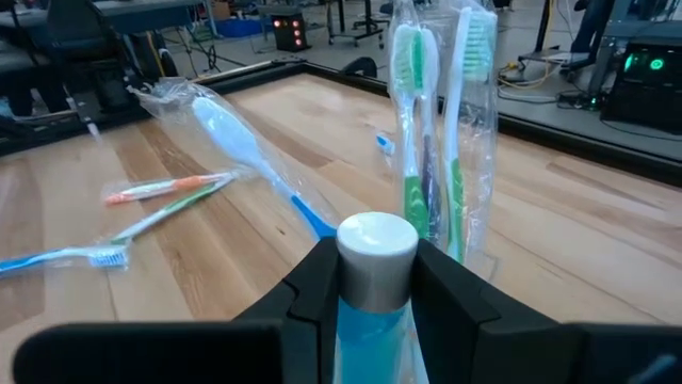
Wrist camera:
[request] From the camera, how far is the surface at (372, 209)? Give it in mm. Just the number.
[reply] 327
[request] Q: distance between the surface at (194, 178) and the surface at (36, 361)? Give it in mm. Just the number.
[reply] 379
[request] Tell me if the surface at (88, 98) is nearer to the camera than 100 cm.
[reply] Yes
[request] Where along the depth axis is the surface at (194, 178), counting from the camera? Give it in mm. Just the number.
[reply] 390
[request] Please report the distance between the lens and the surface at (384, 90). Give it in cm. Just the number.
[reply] 59.1
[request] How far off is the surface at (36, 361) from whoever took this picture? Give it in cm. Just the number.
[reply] 3.7
